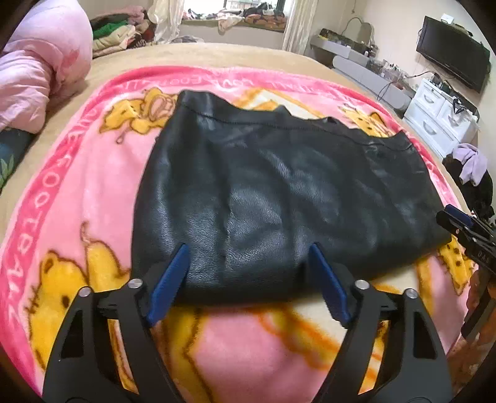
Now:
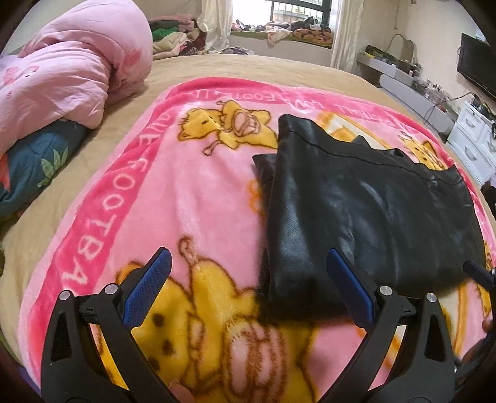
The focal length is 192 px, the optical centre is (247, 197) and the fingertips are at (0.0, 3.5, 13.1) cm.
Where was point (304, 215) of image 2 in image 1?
[170, 190]
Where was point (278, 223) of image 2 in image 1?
[142, 200]
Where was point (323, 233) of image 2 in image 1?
[194, 208]
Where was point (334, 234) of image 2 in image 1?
[209, 209]
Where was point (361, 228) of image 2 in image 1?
[248, 201]
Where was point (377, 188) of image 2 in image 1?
[282, 154]
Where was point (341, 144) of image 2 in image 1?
[245, 112]
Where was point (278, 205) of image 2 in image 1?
[146, 181]
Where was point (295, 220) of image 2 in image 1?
[158, 196]
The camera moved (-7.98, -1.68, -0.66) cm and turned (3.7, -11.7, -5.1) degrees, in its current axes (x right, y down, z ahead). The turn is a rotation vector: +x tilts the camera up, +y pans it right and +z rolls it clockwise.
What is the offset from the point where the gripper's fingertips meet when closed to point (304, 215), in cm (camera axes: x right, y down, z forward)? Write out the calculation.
In image 1: (170, 190)
Lens distortion: small
Corrected for the turn = (170, 190) rotated by (-3.7, 11.7, 5.1) degrees = (213, 198)
Parallax in x = 213 − 304 = -91 px
Pixels from centre = 213 − 247 = -34 px
Depth = (focal length × move right − pixels from centre × move ahead) / parallax = (192 × (-7.98) − (-34) × (-0.66)) / (-91) = (-1532.16 − 22.44) / (-91) = -1554.6 / (-91) = 17.1 cm
Right of the camera ≈ 5.2 cm
Down from the camera ≈ 1.7 cm
From the fingertips = (right, down, depth) − fingertips = (5.2, 1.7, 17.1) − (0.0, 3.5, 13.1) = (5.2, -1.8, 4.0) cm
If I closed now, would that point be between the fingertips? no
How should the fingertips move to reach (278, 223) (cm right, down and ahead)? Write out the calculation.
In image 1: (142, 200)
Lens distortion: too large to triangulate
Depth by eye ≈ 15.7 cm
Right of the camera = (x − centre x) × depth / focal length = (278 − 247) × 15.7 / 192 = 2.5 cm
Down from the camera = (y − centre y) × depth / focal length = (223 − 197) × 15.7 / 192 = 2.1 cm
From the fingertips = (right, down, depth) − fingertips = (2.5, 2.1, 15.7) − (0.0, 3.5, 13.1) = (2.5, -1.4, 2.6) cm
If I closed now, would that point be between the fingertips? no
